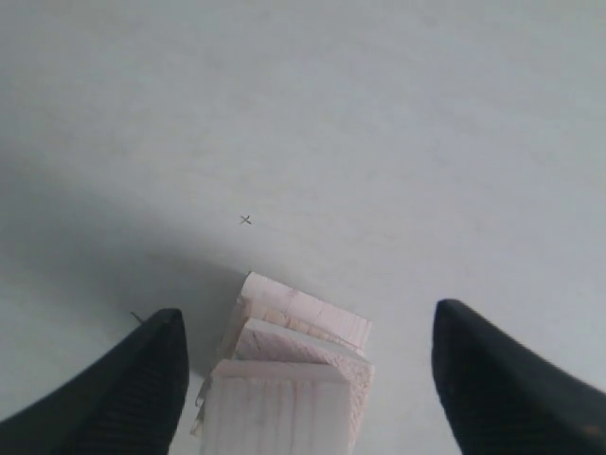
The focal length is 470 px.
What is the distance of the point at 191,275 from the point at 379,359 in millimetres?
153

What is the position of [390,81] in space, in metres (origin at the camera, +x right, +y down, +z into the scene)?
(0.075, -0.108, 0.394)

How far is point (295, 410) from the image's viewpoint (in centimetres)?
12.3

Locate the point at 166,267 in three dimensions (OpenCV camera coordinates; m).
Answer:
(-0.102, 0.044, 0.352)

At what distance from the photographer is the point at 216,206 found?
364mm

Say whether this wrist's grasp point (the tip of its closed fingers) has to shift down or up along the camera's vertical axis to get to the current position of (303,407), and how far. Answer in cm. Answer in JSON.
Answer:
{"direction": "down", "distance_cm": 1.8}

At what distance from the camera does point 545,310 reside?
0.363 m

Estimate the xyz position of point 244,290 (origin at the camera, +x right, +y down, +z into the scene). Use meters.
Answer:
(-0.033, 0.048, 0.275)

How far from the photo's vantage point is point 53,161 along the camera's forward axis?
364mm

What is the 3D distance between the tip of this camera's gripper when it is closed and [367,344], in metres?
0.244

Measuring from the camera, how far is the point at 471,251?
0.368 metres

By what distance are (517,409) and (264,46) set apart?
36.5cm

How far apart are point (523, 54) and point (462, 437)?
0.387 metres

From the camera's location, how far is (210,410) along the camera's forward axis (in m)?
0.122

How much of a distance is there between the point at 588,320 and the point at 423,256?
0.443ft

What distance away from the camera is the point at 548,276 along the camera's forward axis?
36.8 centimetres

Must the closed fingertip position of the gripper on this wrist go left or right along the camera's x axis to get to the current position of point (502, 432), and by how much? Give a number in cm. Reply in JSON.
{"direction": "right", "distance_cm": 3.4}

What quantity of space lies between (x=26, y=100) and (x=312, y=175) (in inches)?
9.21

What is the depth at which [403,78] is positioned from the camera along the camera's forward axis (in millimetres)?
395

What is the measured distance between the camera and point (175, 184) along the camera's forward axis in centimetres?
36.6

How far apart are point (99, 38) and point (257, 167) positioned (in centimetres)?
16.9

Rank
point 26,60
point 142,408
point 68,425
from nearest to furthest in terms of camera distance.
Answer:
point 68,425, point 142,408, point 26,60

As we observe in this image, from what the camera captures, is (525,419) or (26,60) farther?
(26,60)

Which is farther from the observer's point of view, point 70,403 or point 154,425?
point 154,425

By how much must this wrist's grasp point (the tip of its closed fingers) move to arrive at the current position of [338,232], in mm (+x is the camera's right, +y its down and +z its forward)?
(28, -15, 245)

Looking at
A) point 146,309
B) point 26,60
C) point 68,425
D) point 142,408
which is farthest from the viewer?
point 26,60

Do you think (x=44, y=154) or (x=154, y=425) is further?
(x=44, y=154)
